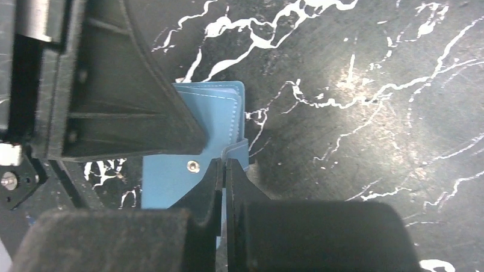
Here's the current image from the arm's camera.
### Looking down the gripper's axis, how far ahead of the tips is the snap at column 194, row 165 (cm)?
0.8cm

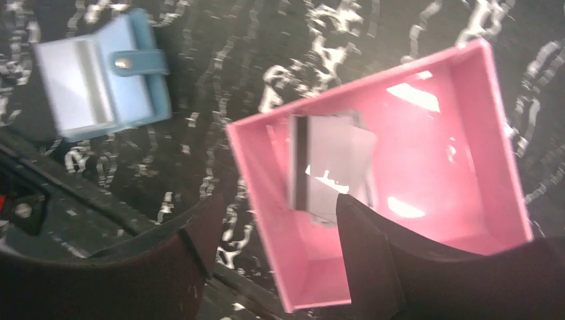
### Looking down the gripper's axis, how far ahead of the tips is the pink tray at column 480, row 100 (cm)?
6.7cm

